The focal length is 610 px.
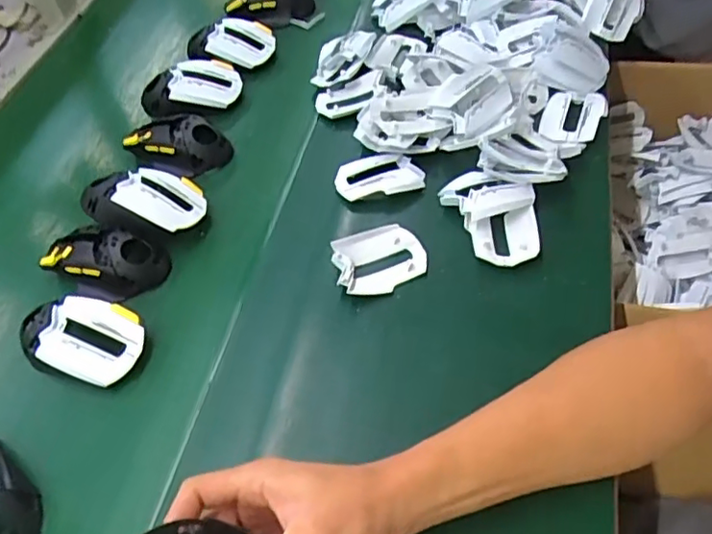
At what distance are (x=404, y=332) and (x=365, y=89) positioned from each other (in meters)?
0.31

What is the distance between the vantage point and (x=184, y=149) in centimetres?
62.2

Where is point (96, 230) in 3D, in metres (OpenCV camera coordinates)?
(-0.237, -0.033, 0.555)

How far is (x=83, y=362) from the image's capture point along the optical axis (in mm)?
477

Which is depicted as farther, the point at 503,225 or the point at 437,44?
the point at 437,44

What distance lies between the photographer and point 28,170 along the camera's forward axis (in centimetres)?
103.0

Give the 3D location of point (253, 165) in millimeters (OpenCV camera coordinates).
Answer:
(-107, -105, 629)

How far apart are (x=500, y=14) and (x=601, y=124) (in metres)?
0.19

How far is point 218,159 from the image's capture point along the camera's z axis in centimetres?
63.0

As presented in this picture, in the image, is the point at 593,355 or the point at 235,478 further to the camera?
the point at 593,355

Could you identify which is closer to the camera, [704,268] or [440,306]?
[440,306]

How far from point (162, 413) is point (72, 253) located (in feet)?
0.56

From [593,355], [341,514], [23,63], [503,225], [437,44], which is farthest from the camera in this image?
[23,63]

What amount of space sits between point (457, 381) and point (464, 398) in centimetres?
1.5

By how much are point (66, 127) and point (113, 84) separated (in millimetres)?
105

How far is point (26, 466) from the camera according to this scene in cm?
45.9

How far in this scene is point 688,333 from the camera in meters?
0.38

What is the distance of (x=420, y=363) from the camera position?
49.2 centimetres

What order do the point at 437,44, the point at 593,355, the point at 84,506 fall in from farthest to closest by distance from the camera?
the point at 437,44
the point at 84,506
the point at 593,355

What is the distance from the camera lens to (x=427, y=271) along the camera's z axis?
51.7 centimetres

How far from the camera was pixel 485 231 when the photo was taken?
52.4cm

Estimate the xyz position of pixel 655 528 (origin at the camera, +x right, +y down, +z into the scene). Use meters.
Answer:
(0.248, 0.216, 0.500)

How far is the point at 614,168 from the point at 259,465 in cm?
59.2
